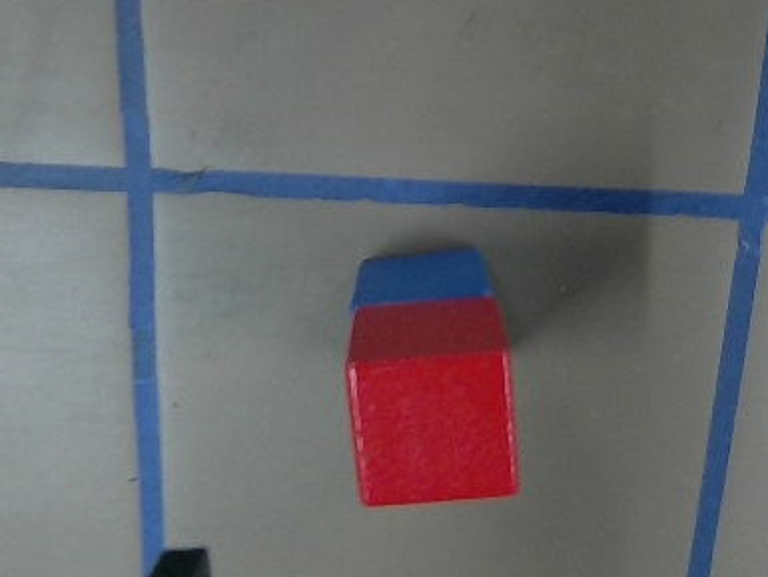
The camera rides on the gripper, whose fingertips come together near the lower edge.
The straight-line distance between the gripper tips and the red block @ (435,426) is 11.7cm.
